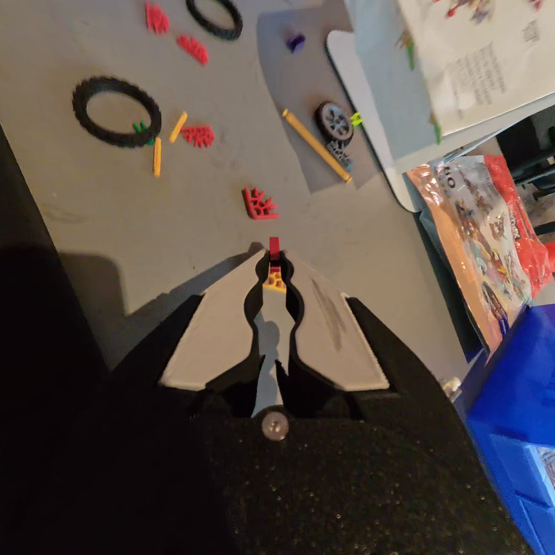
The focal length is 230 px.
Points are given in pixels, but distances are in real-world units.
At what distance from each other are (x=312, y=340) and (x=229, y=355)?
0.027m

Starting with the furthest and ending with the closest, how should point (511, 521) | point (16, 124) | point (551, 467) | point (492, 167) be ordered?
point (492, 167)
point (551, 467)
point (16, 124)
point (511, 521)

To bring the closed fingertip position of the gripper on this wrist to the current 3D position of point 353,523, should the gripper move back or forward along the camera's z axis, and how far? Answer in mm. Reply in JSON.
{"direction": "back", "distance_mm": 114}

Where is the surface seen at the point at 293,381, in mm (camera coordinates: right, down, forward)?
(11, 71, 159)

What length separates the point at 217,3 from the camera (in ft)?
0.653

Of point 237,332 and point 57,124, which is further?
point 57,124

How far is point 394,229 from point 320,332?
8.54 inches

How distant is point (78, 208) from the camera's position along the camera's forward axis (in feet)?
0.418

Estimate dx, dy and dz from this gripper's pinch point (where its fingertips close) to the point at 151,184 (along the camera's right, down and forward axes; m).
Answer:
(-0.080, -0.044, -0.005)

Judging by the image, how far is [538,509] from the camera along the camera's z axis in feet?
0.669

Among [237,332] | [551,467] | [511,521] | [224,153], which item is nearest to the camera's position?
[511,521]

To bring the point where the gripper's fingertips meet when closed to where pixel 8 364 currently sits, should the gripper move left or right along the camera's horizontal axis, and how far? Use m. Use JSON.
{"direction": "left", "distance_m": 0.105}

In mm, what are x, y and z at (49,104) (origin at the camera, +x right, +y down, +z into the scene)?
(-128, -97, 130)

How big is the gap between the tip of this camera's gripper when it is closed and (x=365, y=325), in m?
0.083

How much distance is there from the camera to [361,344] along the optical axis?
0.076 m

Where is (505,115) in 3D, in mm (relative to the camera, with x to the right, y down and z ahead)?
(152, -108, 155)

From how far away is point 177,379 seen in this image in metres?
0.065

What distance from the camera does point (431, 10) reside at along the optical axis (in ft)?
0.394

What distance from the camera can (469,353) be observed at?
10.71 inches

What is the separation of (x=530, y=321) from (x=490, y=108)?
37.3 centimetres

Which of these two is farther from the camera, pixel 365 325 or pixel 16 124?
pixel 16 124

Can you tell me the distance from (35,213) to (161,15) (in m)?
0.172

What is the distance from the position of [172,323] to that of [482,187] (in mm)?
480

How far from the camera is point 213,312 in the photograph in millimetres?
87

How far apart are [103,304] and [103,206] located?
0.056 m

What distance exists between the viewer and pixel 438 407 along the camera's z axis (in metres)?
0.059
